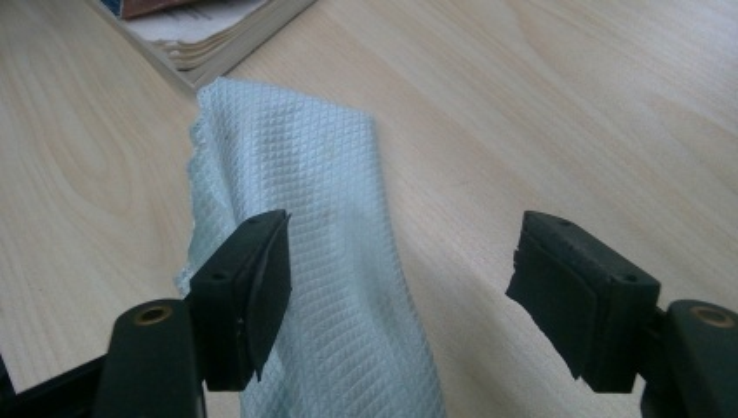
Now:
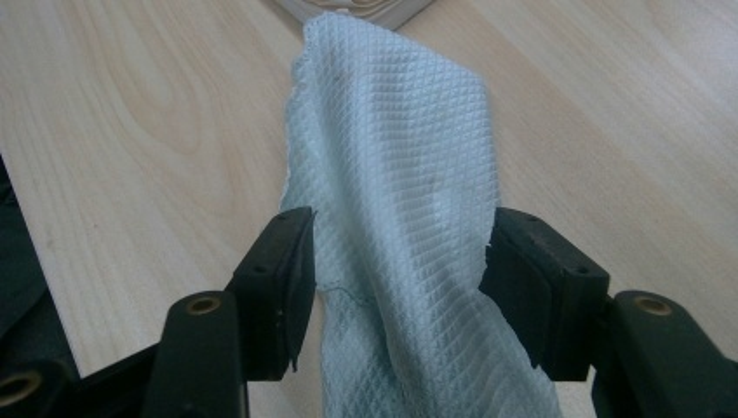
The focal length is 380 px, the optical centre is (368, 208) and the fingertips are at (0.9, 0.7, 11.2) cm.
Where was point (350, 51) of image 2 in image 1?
[236, 112]
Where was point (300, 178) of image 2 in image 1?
[209, 227]
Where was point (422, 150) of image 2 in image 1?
[314, 188]
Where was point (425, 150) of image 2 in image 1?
[317, 188]
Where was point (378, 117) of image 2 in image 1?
[263, 167]
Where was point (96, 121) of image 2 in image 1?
[39, 194]
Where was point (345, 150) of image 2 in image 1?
[235, 200]
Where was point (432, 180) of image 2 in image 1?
[327, 213]
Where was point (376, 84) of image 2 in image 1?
[261, 137]
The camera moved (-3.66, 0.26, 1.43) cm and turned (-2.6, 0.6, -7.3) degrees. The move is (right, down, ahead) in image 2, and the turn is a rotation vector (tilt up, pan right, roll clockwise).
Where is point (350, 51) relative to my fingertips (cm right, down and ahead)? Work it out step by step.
Same point in image 1: (236, 112)
Lens distortion: small
With the camera's turn undone = (236, 112) rotated by (2.6, -0.6, 7.3) degrees = (244, 76)
Parallax in x = 244 − 350 = -106 px
Pixels from centre = 244 − 368 = -124 px
Depth = (focal length × move right − pixels from centre × move ahead) ÷ parallax = (380 × (-3.66) − (-124) × 1.43) ÷ (-106) = (-1390.8 − (-177.32)) ÷ (-106) = -1213.48 ÷ (-106) = 11.4 cm
Right of the camera = (x − centre x) × depth ÷ focal length = (350 − 368) × 11.4 ÷ 380 = -0.5 cm
Down from the camera = (y − centre y) × depth ÷ focal length = (51 − 208) × 11.4 ÷ 380 = -4.7 cm
From the fingertips = (right, down, depth) − fingertips = (-0.5, -4.7, 11.4) − (0.9, 0.7, 11.2) = (-1.4, -5.4, 0.2) cm
Would the fingertips close on that exact spot? no
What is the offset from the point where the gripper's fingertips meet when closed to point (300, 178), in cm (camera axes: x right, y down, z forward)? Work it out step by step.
Same point in image 1: (209, 227)
Lens distortion: small
With the camera's turn undone = (209, 227) rotated by (2.6, -0.6, 7.3) degrees = (204, 189)
Parallax in x = 204 − 300 = -96 px
Pixels from centre = 204 − 368 = -164 px
Depth = (focal length × move right − pixels from centre × move ahead) ÷ parallax = (380 × (-3.66) − (-164) × 1.43) ÷ (-96) = (-1390.8 − (-234.52)) ÷ (-96) = -1156.28 ÷ (-96) = 12.0 cm
Right of the camera = (x − centre x) × depth ÷ focal length = (300 − 368) × 12.0 ÷ 380 = -2.1 cm
Down from the camera = (y − centre y) × depth ÷ focal length = (178 − 208) × 12.0 ÷ 380 = -0.9 cm
From the fingertips = (right, down, depth) − fingertips = (-2.1, -0.9, 12.0) − (0.9, 0.7, 11.2) = (-3.0, -1.6, 0.8) cm
Would the fingertips close on that exact spot? maybe
